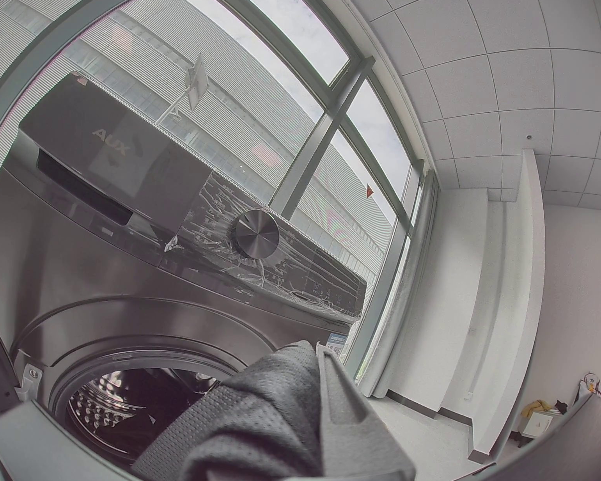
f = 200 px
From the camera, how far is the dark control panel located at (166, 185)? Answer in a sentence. The image puts the dark control panel located at (166, 185) at a depth of 17.6 centimeters.
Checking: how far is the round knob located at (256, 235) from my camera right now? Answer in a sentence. The camera is separated from the round knob located at (256, 235) by 23.2 centimeters.
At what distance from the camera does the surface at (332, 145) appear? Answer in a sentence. The surface at (332, 145) appears at a camera distance of 139.1 centimeters.
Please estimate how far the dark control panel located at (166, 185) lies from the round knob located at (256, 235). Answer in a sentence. The 3D distance between the dark control panel located at (166, 185) and the round knob located at (256, 235) comes to 11.0 centimeters.
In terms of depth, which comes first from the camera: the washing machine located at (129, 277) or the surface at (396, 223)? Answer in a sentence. The washing machine located at (129, 277) and the surface at (396, 223) differ in depth, and the closer of them is the washing machine located at (129, 277).
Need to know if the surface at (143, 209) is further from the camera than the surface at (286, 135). Nope.
